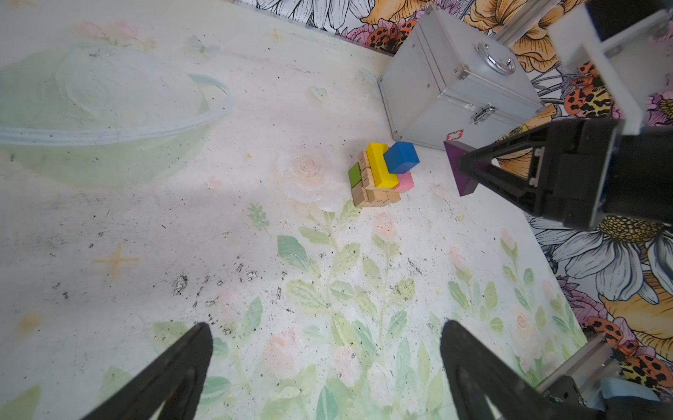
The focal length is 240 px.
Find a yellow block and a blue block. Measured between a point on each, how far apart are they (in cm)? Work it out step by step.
Yellow block: at (384, 178), depth ≈ 31.7 cm
Blue block: at (400, 156), depth ≈ 30.6 cm
Gap in the image plane ≈ 3.2 cm
Depth gap = 31.7 - 30.6 = 1.1 cm
Total distance = √(gap in the image plane² + depth gap²) = √(3.2² + 1.1²) = 3.4 cm
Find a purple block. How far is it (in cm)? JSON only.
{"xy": [456, 149], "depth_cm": 24.2}
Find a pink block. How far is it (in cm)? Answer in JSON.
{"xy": [405, 186], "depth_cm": 33.4}
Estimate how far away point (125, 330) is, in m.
0.209
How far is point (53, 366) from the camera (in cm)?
18.5
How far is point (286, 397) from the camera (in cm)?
24.0
